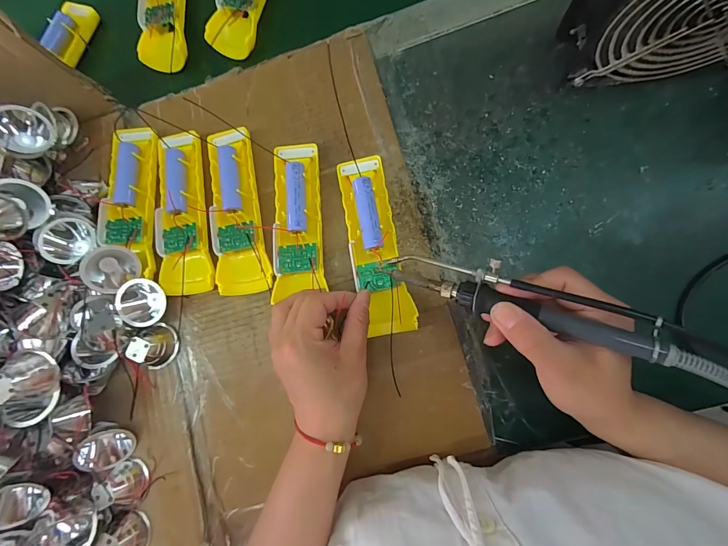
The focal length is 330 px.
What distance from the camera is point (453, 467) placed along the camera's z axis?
23.8cm

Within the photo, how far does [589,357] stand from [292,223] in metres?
0.237

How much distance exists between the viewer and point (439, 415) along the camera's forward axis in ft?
0.961

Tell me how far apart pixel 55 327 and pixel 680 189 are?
54.1 centimetres

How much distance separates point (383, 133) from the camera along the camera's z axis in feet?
1.031

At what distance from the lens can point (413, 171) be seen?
313mm

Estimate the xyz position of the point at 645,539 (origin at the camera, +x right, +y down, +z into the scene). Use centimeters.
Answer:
(14.2, 13.5, 16.9)

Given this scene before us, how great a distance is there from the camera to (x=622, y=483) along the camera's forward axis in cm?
19.7

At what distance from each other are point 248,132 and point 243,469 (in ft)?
1.046

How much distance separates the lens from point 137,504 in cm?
30.0

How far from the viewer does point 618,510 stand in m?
0.182

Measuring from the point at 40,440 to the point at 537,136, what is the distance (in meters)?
0.494

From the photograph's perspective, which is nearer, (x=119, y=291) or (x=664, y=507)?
(x=664, y=507)

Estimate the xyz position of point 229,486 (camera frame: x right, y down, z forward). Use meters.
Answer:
(-0.124, 0.196, 0.308)

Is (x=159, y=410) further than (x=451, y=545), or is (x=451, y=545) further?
(x=159, y=410)

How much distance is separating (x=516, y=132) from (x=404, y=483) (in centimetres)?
30.8

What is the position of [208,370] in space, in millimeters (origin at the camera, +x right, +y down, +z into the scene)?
(-149, 94, 321)

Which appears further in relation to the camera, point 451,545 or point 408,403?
point 408,403

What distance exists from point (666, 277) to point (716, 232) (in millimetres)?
49

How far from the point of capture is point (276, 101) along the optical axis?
0.330 m

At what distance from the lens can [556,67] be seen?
293mm
